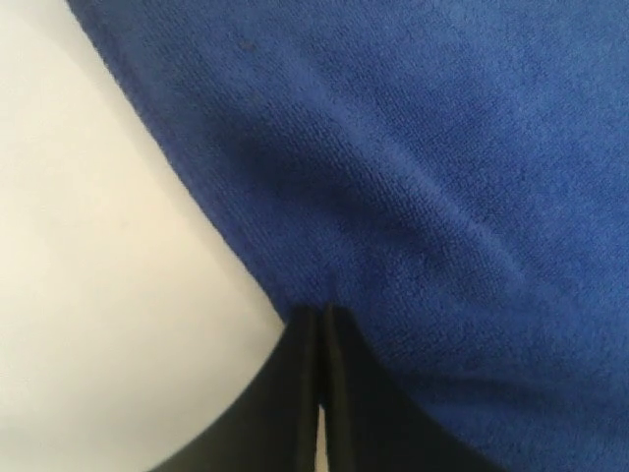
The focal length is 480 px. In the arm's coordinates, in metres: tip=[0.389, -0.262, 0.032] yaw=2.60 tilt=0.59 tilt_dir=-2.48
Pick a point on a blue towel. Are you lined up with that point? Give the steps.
Blue towel: pixel (411, 162)
Going straight down, the gripper lands at: (308, 340)
Error right in the image ≈ 0.025 m
Error up in the image ≈ 0.048 m
Image right, in the arm's axes = (cos(yaw), sin(yaw)) = (cos(2.60), sin(2.60)) = (-0.857, 0.516)
Image up, in the arm's axes = (-sin(yaw), cos(yaw)) = (-0.516, -0.857)
Move = error right * image right + error up * image up = 0.025 * (-0.857, 0.516) + 0.048 * (-0.516, -0.857) = (-0.046, -0.028) m
New position = tip + move = (0.389, -0.262) + (-0.046, -0.028) = (0.343, -0.290) m
Length of the move = sqrt((-0.046)^2 + (-0.028)^2) = 0.054 m
Lined up (within 0.02 m)? 0.054 >= 0.02, so no
